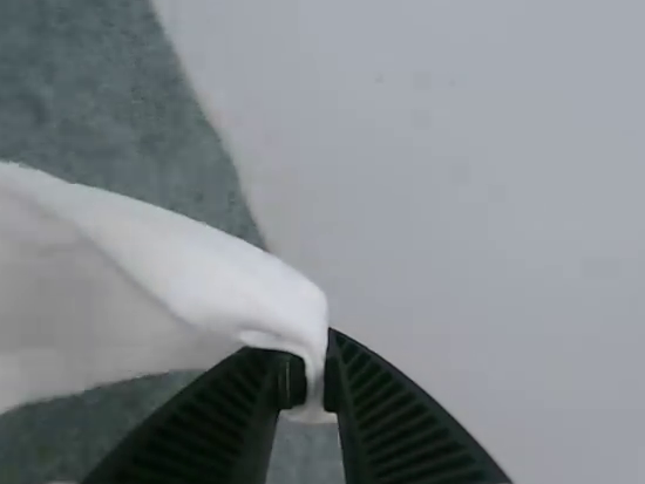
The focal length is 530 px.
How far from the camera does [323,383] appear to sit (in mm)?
123

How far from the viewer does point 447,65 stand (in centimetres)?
25.4

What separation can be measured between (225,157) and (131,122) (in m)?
0.074

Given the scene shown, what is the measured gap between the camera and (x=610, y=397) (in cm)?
33.7

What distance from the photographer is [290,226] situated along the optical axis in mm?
362

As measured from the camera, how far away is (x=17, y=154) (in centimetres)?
22.1

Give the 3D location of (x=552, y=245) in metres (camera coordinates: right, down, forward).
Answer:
(0.128, 0.002, 0.289)

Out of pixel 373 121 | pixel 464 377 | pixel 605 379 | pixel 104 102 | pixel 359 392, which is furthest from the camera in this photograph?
pixel 464 377

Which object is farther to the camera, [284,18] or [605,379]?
[605,379]

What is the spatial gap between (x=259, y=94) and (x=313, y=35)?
0.051m

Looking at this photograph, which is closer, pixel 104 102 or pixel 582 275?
pixel 104 102

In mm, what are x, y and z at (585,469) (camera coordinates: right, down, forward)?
(196, 170, 386)

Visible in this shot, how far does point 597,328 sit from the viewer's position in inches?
12.20

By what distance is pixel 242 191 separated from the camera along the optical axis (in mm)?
354

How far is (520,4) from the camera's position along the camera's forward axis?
22.5 centimetres

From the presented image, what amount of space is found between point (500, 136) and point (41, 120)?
212mm

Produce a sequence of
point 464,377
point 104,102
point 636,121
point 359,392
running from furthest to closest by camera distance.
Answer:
1. point 464,377
2. point 104,102
3. point 636,121
4. point 359,392

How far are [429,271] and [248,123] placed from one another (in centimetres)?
14.6

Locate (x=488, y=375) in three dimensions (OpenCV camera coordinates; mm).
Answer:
(118, 95, 372)

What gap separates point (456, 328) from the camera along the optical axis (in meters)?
0.357

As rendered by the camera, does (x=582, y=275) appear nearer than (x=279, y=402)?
No

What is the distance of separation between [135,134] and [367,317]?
0.203 metres

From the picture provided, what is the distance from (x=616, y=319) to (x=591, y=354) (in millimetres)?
33
